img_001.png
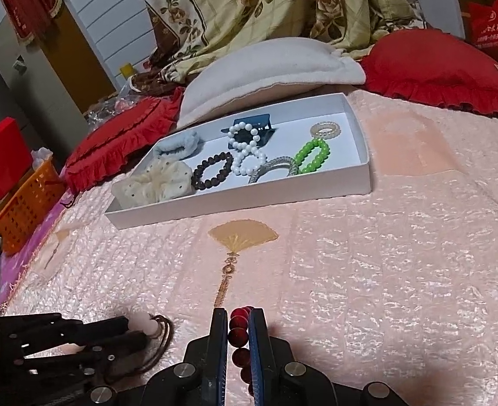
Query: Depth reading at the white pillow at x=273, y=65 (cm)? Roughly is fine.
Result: 45 cm
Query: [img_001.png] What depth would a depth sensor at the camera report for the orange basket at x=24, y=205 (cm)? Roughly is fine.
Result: 53 cm
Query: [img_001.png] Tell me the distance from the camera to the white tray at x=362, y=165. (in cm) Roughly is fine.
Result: 22 cm
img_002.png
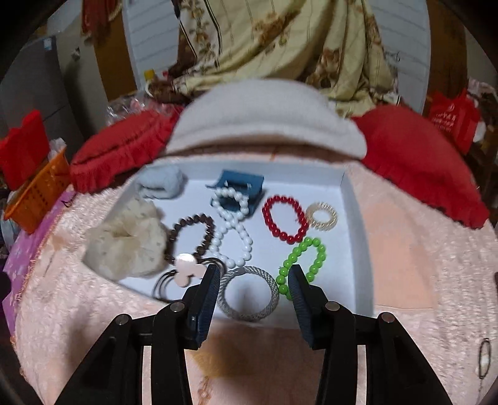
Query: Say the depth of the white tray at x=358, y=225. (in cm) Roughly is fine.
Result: 19 cm
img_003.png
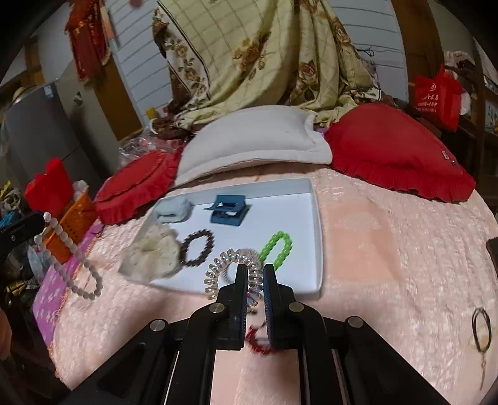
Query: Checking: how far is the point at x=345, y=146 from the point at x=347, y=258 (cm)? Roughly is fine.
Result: 26 cm
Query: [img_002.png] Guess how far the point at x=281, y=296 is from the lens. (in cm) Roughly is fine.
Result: 17 cm
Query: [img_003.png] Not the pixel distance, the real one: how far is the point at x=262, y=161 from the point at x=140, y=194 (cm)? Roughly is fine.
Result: 31 cm
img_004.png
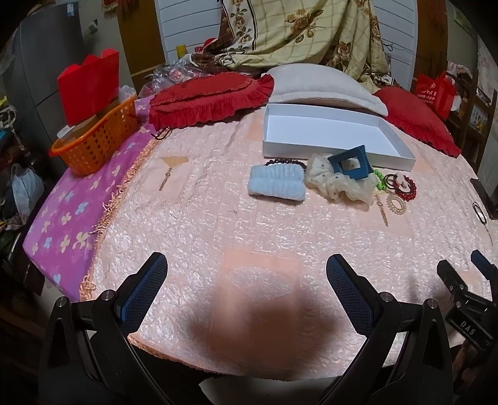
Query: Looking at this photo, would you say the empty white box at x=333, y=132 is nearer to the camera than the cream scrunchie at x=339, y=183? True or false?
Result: False
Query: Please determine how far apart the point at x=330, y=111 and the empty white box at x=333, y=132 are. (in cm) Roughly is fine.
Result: 9 cm
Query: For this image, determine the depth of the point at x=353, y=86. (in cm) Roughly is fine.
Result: 43 cm
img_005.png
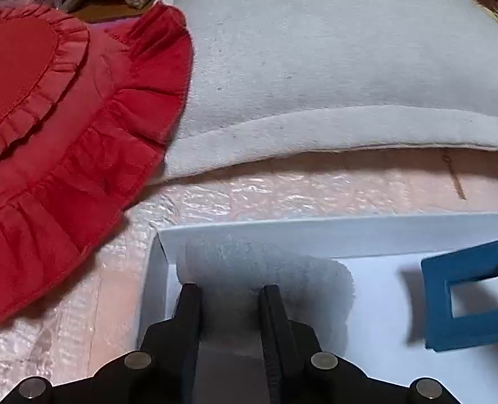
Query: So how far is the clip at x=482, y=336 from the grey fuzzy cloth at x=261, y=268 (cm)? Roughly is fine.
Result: 11 cm
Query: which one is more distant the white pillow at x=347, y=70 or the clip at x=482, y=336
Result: The white pillow
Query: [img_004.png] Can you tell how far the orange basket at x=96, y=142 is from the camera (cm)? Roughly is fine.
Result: 37 cm
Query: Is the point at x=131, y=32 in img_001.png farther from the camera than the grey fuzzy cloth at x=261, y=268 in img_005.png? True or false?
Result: True
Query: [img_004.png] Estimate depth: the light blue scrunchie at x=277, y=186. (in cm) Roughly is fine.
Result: 26 cm
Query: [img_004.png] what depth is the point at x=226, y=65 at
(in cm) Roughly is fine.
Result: 79 cm
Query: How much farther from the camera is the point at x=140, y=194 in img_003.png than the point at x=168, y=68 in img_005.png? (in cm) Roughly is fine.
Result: 23 cm
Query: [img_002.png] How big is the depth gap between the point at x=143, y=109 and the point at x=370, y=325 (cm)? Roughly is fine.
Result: 62 cm
